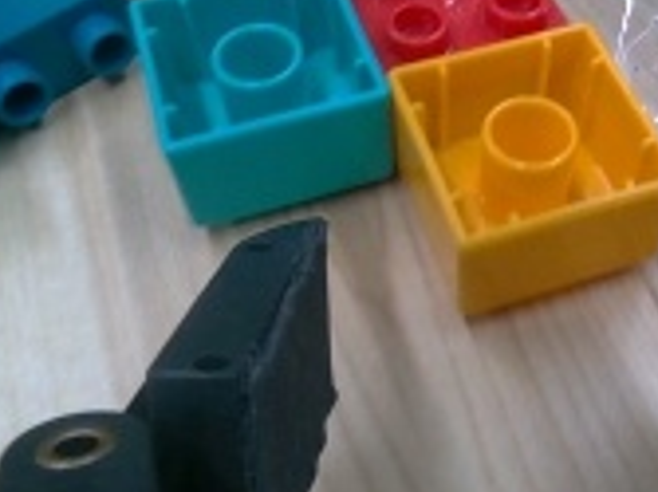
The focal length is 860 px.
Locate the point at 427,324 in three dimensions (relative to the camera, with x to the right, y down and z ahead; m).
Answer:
(0.015, 0.011, 0.125)

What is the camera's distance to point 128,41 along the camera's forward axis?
15.0 cm

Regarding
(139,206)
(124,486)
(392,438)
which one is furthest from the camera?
(139,206)

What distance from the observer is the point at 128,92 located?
155 mm

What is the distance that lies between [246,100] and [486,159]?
0.04 meters

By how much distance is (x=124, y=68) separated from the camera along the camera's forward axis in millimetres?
153

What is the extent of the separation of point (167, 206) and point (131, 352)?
0.083 feet

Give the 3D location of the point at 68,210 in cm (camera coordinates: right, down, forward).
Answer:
(-4.0, -0.6, 14.3)

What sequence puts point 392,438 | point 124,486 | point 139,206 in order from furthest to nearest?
point 139,206
point 392,438
point 124,486

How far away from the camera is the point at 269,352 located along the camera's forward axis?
0.223 feet

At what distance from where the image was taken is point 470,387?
119mm

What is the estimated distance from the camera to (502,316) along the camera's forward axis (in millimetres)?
124

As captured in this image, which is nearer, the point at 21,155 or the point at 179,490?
the point at 179,490

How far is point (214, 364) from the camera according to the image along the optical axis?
0.07 meters

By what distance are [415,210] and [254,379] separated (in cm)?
7.6

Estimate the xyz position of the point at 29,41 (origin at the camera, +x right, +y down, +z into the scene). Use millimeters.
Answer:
(-47, -33, 144)

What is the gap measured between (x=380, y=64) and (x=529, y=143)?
26 mm

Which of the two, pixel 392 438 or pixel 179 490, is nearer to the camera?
pixel 179 490

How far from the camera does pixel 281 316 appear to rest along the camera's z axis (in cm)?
7.3

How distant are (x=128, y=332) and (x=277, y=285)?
58 mm

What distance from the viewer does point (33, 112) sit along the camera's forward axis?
0.15m

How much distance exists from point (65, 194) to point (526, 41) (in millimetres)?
77
